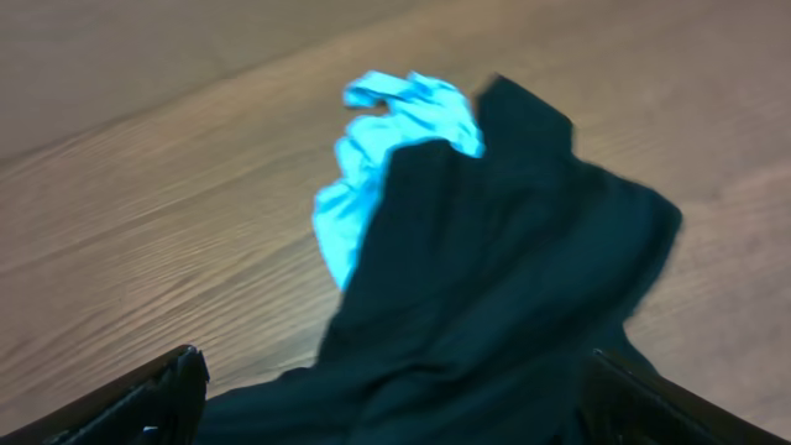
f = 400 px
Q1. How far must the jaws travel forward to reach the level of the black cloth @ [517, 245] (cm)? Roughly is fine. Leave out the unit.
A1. 25

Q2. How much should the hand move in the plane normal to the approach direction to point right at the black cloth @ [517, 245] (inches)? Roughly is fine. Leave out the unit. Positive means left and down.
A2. (-4, 4)

